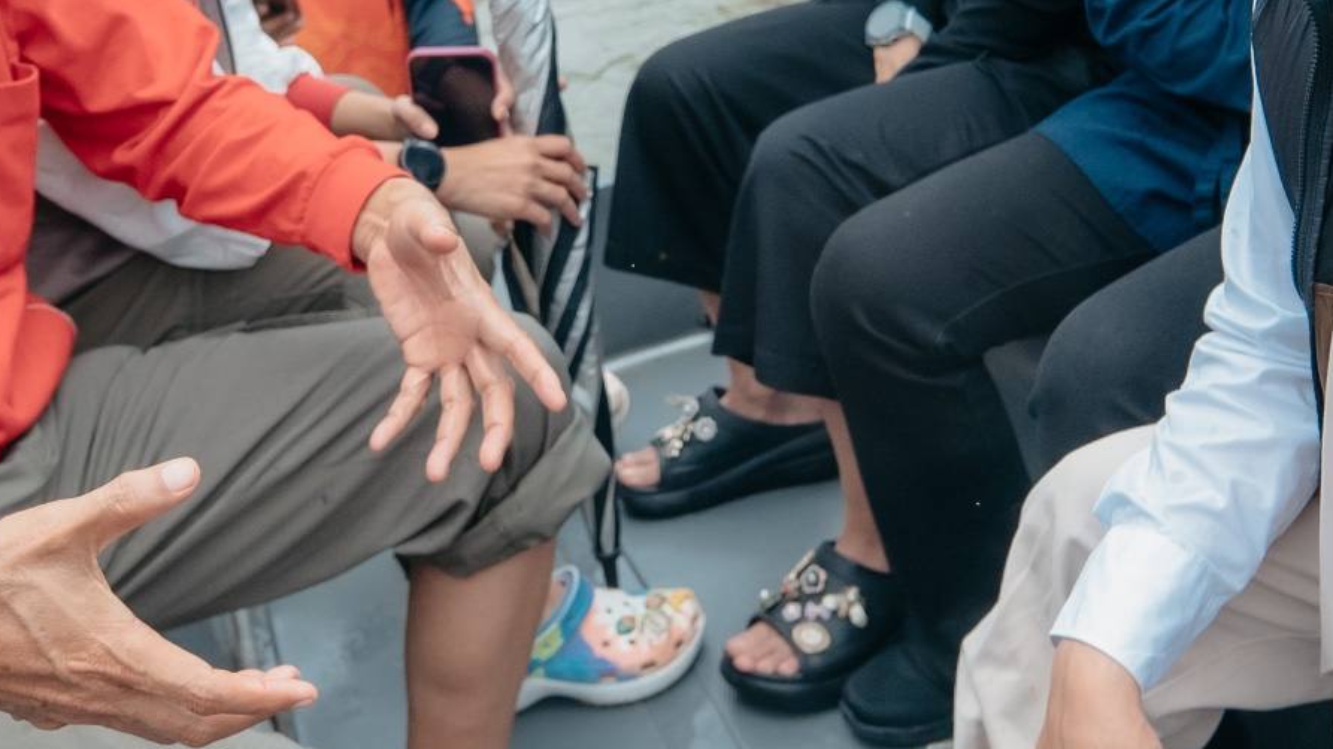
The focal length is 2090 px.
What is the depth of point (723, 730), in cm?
178.1
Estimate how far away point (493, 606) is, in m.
1.555
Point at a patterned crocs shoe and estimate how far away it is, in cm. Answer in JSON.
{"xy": [611, 642], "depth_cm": 182.2}
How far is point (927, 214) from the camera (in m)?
1.720
